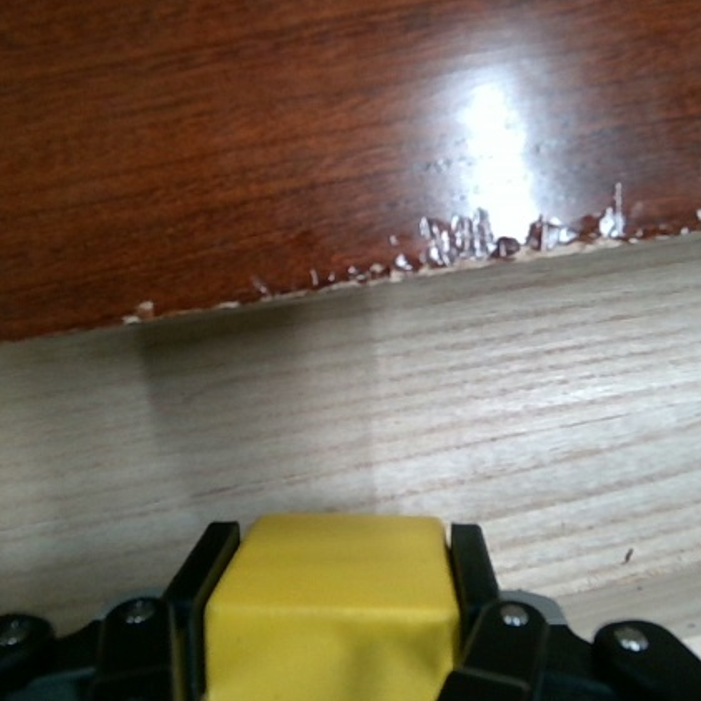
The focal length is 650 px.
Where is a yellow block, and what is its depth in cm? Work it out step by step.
Pixel: (332, 618)
Endpoints: (207, 618), (458, 618)
Span in the image = 458 - 207 = 251 px
Real span ≈ 4.8 cm
Distance = focal length * real span / span in the image = 650 * 4.8 / 251 = 12.4 cm
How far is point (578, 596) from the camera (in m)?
0.209
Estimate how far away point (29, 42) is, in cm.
11.9
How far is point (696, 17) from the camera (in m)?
0.126
